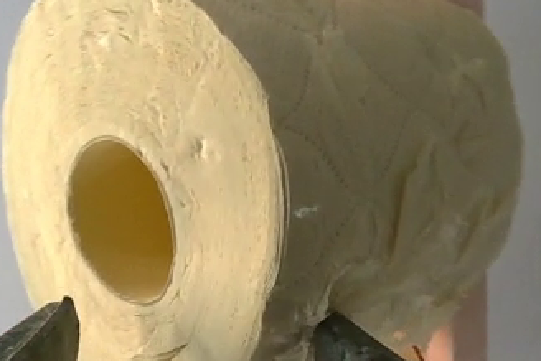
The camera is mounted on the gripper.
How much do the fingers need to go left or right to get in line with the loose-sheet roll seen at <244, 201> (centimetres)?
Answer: Right: 1.1 centimetres.
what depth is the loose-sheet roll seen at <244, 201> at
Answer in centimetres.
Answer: 13.0 centimetres.
